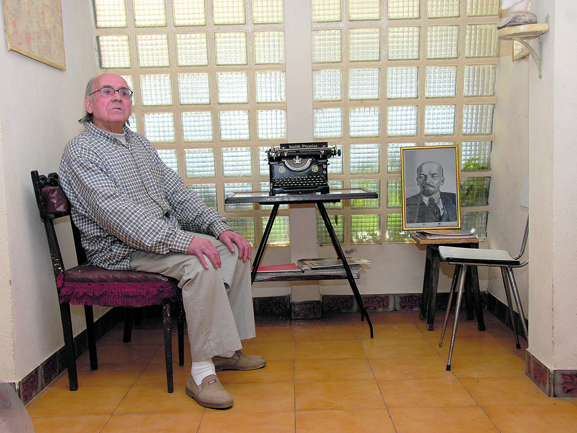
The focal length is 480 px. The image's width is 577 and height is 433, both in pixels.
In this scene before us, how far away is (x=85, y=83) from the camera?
3.08 m

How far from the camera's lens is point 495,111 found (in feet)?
10.9

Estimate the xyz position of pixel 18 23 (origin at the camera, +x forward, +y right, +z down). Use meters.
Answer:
(2.27, -1.29, -0.92)

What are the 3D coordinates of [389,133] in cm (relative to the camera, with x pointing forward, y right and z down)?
(337, 71, -58)

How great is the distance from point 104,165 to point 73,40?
109 cm

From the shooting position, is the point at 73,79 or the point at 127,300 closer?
the point at 127,300

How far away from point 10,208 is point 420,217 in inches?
95.7

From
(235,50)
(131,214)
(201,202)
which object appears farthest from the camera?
(235,50)

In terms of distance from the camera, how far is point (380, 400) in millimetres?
2198

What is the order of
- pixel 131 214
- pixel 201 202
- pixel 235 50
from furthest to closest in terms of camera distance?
pixel 235 50 → pixel 201 202 → pixel 131 214

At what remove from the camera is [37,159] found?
2437 millimetres

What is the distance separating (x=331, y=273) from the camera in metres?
2.95

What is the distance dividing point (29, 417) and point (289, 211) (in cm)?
195

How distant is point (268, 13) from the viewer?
3242 millimetres

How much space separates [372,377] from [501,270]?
117 cm

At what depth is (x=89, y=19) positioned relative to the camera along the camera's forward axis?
10.4ft

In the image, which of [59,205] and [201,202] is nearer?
[59,205]

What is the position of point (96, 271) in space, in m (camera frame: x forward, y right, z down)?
(2.29, -0.92, 0.27)

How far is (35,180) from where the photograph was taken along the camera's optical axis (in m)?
2.26

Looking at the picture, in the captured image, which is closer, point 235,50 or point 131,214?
point 131,214

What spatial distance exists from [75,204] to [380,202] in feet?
6.63

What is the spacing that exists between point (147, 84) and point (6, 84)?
1220 millimetres

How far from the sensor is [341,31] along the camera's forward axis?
3258 mm
